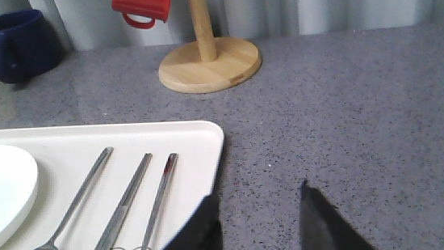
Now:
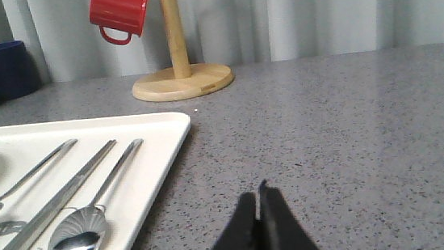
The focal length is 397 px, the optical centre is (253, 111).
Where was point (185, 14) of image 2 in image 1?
out of view
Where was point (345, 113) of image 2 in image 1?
[380, 130]
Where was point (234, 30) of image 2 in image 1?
[261, 1]
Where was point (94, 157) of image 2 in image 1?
[132, 177]
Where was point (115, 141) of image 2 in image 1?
[150, 155]
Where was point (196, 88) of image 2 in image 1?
[224, 80]
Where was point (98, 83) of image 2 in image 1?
[122, 57]
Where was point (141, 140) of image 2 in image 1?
[176, 156]
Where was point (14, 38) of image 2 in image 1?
[30, 3]
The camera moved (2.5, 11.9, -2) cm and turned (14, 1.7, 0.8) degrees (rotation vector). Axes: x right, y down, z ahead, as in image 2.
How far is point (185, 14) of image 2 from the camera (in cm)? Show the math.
In image 1: out of view, so can't triangulate
Estimated depth ≈ 65.3 cm
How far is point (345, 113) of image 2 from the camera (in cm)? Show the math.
In image 1: (380, 130)
Lens distortion: small
Without the rotation = (380, 130) rotated by (-14, -1.7, -0.8) degrees = (373, 228)
Shift in y = 228 − 113 = 115 px
Pixels from centre = 228 − 111 = 117 px
Depth = (focal length × move down − pixels from centre × move ahead) / shift = (397 × 11.9 − 117 × (-2)) / 115 = (4724.3 − (-234)) / 115 = 4958.3 / 115 = 43.1 cm
